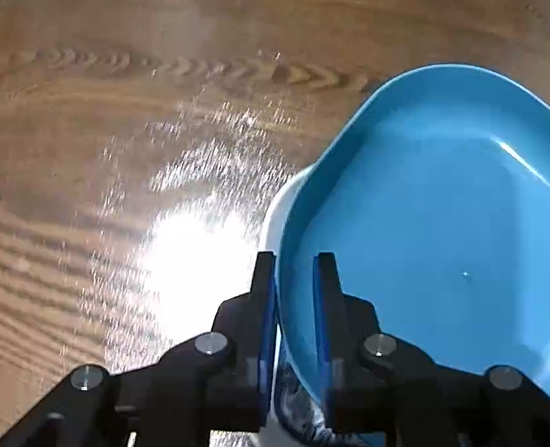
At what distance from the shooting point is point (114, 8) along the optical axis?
0.272 m

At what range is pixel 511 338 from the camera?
12.7 centimetres

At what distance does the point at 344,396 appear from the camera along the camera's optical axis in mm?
71

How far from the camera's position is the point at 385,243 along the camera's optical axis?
139mm

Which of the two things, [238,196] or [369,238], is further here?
[238,196]

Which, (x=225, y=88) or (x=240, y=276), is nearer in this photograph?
(x=240, y=276)

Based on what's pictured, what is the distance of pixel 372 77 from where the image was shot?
0.248 meters

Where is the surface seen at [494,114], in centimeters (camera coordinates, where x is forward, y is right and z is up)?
(14.2, 8.9, 4.2)

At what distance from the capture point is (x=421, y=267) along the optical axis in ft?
0.447

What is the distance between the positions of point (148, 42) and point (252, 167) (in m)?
0.128

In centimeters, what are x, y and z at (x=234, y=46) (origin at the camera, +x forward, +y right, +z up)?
(25.6, -2.9, 11.9)

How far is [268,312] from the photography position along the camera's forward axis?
0.313 ft

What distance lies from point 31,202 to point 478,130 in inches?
9.42

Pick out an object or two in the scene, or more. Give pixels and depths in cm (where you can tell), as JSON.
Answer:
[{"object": "round wooden table", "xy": [181, 9], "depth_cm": 27.0}, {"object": "blue plate", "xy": [452, 234], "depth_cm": 13.9}, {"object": "white dish", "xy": [280, 214]}]

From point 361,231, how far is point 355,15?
0.678 feet

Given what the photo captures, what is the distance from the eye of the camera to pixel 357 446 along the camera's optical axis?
0.153m

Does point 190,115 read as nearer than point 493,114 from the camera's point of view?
No

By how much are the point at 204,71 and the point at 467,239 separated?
0.191 m
